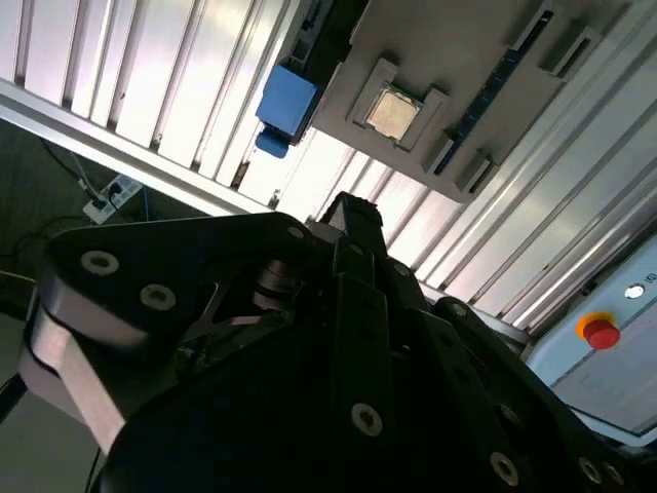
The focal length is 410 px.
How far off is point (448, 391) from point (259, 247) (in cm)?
5.4

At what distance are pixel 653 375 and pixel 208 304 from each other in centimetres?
54.2

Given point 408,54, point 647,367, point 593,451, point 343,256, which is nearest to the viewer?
point 593,451

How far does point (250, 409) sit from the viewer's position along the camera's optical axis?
6.5 centimetres

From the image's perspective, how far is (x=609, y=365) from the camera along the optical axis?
0.44m

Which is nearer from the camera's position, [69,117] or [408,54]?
[408,54]

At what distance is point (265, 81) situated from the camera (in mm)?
337

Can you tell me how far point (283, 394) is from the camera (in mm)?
70

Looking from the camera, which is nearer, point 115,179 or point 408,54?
point 408,54

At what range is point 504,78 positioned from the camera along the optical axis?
11.80 inches

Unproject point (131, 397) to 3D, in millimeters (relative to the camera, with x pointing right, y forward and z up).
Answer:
(-32, 66, -25)

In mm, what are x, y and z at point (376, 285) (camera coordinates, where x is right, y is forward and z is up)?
(15, 123, -12)

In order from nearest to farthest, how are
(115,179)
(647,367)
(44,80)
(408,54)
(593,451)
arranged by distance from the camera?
(593,451), (408,54), (44,80), (647,367), (115,179)

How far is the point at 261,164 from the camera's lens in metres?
0.38

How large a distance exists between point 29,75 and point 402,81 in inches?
12.45

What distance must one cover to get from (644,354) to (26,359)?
53.9cm

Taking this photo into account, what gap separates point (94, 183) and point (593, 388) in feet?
4.62

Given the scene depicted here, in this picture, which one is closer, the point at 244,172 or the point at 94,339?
the point at 94,339

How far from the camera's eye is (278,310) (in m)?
0.11

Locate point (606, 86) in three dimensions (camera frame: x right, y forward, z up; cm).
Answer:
(22.7, 32.6, 12.8)

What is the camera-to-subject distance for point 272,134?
199 millimetres

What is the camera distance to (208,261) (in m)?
0.09

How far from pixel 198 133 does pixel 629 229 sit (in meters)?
0.42
